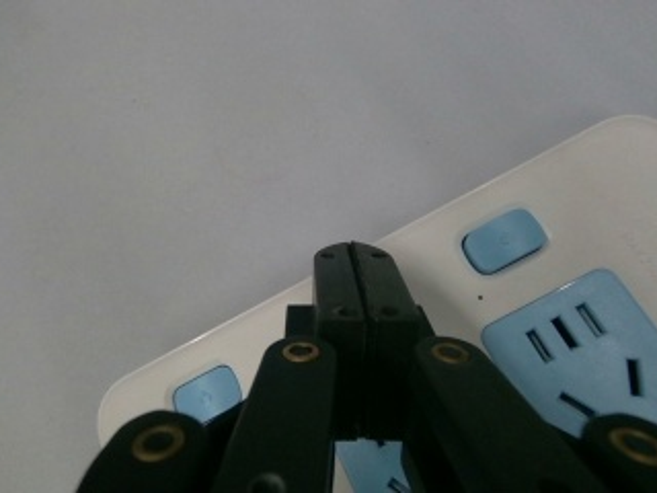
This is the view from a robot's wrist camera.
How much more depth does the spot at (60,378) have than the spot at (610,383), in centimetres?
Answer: 5 centimeters
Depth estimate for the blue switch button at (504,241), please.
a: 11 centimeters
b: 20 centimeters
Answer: a
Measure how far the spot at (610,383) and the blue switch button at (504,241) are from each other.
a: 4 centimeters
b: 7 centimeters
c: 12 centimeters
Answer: a
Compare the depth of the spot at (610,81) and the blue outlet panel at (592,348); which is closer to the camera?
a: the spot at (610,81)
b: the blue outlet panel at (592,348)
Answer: b
